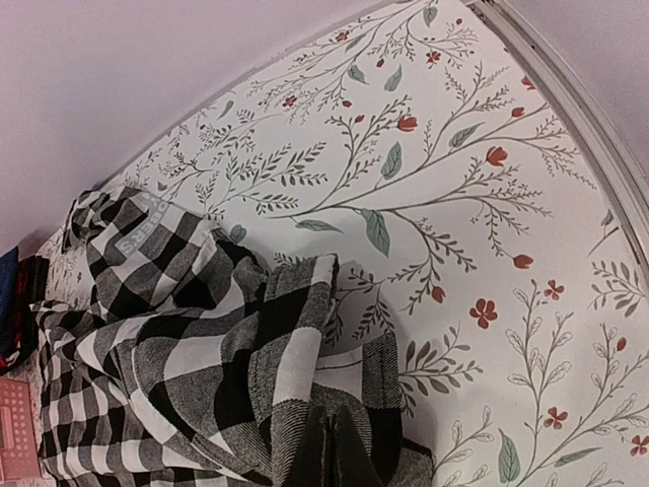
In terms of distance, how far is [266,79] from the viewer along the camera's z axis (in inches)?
13.75

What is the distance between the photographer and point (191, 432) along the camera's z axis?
0.18 meters

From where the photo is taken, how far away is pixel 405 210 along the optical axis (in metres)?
0.23

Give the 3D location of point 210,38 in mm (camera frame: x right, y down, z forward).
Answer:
(-133, -233, 334)

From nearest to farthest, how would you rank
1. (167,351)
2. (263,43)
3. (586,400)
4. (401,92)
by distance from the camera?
(586,400), (167,351), (401,92), (263,43)

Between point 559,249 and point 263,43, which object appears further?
point 263,43

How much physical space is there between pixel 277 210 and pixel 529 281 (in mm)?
197

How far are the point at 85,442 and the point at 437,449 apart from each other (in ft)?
1.26

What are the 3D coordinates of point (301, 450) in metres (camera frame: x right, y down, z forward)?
(-0.006, 0.048, 0.069)

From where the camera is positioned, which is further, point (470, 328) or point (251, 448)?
point (470, 328)

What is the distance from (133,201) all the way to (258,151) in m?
0.19

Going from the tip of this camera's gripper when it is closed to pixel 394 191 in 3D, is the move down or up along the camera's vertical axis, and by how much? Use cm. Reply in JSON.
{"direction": "up", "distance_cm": 8.8}

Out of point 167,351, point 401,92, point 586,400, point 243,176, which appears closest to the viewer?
point 586,400

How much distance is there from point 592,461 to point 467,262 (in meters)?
0.15

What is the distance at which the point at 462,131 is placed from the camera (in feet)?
0.75

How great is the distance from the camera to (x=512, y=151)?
0.21 m

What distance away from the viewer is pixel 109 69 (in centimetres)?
32.6

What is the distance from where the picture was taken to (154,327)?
23.7 cm

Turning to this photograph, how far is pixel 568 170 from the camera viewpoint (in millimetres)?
185

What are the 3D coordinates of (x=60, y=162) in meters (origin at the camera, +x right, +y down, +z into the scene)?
(-0.424, -0.125, 0.428)

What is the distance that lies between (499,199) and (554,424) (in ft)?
0.47

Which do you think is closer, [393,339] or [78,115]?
[393,339]

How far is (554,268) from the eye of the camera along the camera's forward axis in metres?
0.17

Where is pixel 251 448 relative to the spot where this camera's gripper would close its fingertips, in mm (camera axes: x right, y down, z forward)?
(-42, 61, 70)

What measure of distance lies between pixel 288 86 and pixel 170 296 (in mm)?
237

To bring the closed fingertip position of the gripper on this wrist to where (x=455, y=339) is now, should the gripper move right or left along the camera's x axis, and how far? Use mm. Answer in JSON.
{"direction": "right", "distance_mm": 76}

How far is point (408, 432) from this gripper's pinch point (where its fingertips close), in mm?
123
